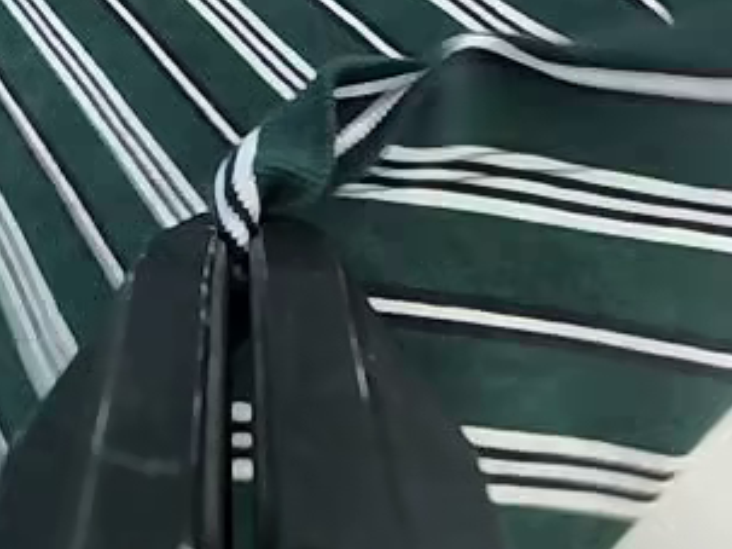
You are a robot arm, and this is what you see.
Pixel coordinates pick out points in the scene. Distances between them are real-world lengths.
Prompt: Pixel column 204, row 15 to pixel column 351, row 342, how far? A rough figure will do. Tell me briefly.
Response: About 128 millimetres apart.

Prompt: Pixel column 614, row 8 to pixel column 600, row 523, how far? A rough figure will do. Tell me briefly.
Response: About 92 millimetres apart.

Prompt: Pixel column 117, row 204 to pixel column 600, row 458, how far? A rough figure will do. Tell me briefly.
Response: About 103 millimetres apart.

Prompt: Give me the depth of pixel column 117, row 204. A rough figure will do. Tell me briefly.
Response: 153 millimetres.

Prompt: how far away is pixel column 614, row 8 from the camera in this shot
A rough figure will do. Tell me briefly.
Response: Close to 148 millimetres.

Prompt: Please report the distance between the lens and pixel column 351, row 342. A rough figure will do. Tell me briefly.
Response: 69 millimetres, roughly.

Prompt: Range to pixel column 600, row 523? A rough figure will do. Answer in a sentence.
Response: I'd say 114 millimetres.

